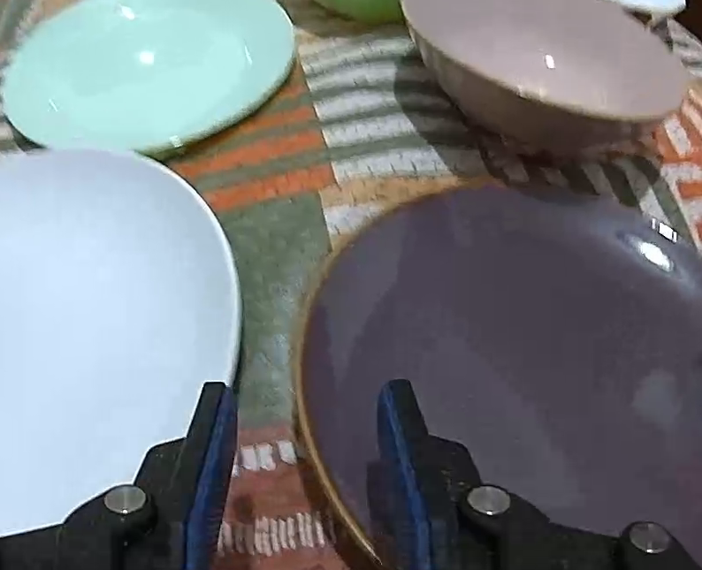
Question: Compare the depth of the spot at column 237, row 176 and the spot at column 554, row 295. Which is farther?
Answer: the spot at column 237, row 176

Question: What's the distance to the spot at column 6, row 222 from the camera position?
Answer: 22.6 cm

Question: What's the distance from my viewpoint to the spot at column 258, row 140?
Answer: 26.4 cm

Question: Could you estimate how far the spot at column 540, row 280 is from the camera?
Answer: 20.3 cm

Question: Taking depth into account, what's the distance between the spot at column 489, row 530 and the spot at column 540, row 280?
Answer: 14.8 cm

Question: From the camera's point of view, is the spot at column 314, row 446 more than 27 cm away?
Answer: no

